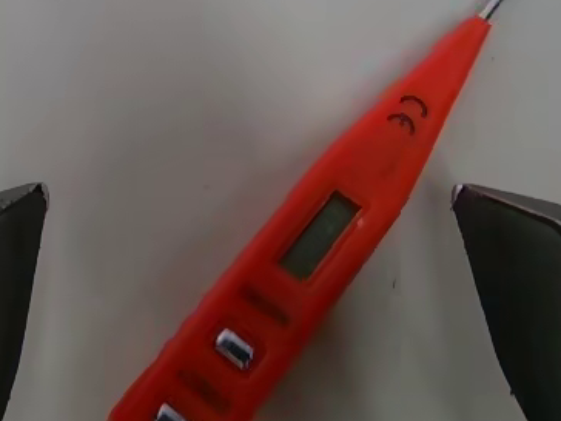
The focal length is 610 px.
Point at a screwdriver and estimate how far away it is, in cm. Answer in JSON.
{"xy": [181, 418], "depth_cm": 9.0}
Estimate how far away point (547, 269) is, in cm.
7.6
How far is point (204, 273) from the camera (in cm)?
10.9
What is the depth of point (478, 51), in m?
0.113
